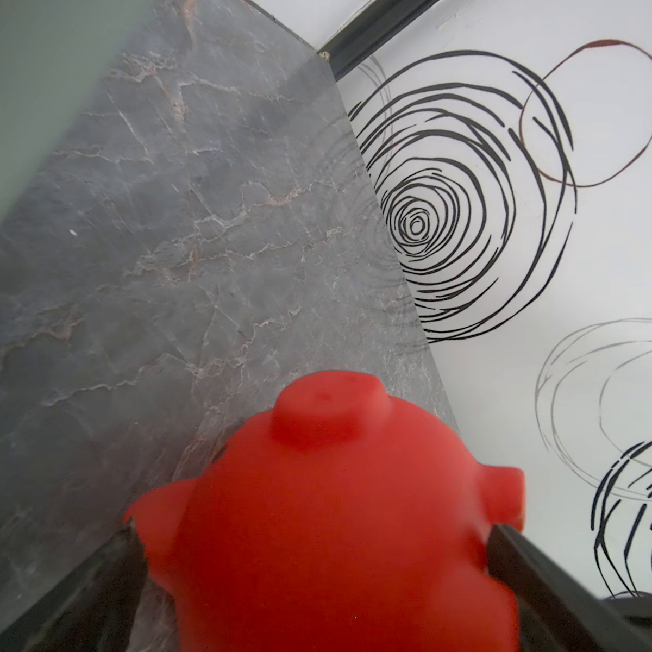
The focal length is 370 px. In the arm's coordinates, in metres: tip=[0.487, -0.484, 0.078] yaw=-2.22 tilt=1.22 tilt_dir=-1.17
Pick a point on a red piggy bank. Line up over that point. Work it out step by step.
Red piggy bank: pixel (320, 546)
Where the gripper would land: (312, 536)
Error right in the image ~ -0.014 m, after correcting for the viewing angle (in raw pixels, the point is right of the landing spot)
Error up in the image ~ -0.002 m
Image right, in the arm's axes = (cos(yaw), sin(yaw)) = (cos(-2.22), sin(-2.22)) = (-0.605, -0.797)
Image up, in the arm's axes = (-sin(yaw), cos(yaw)) = (0.797, -0.605)
Move = error right * image right + error up * image up = -0.014 * (-0.605, -0.797) + (-0.002) * (0.797, -0.605) = (0.007, 0.012) m
Goal = tip + move = (0.487, -0.484) + (0.007, 0.012) = (0.494, -0.472) m
Length of the move = sqrt(0.007**2 + 0.012**2) = 0.014 m
Lined up before the move (within 0.02 m)? 0.014 < 0.02, so yes
